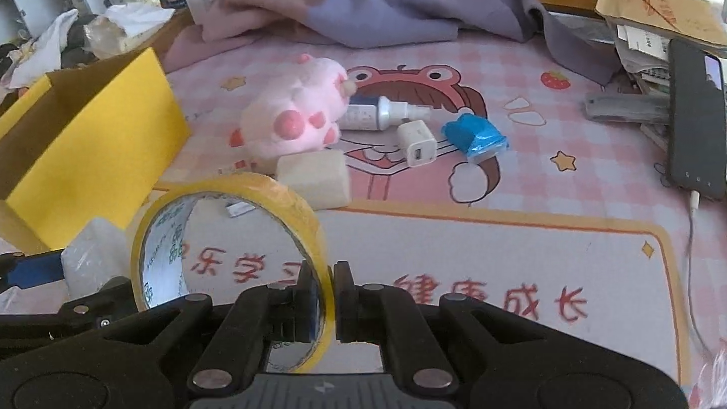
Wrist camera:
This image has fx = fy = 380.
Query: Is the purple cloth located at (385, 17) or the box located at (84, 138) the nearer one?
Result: the box
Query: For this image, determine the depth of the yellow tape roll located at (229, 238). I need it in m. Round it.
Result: 0.30 m
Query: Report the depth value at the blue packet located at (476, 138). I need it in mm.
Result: 293 mm
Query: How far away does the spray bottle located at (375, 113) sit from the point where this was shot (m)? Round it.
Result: 0.33 m
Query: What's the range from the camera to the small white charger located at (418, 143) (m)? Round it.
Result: 0.30 m
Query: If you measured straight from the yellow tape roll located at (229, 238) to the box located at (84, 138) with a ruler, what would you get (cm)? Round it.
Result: 16 cm
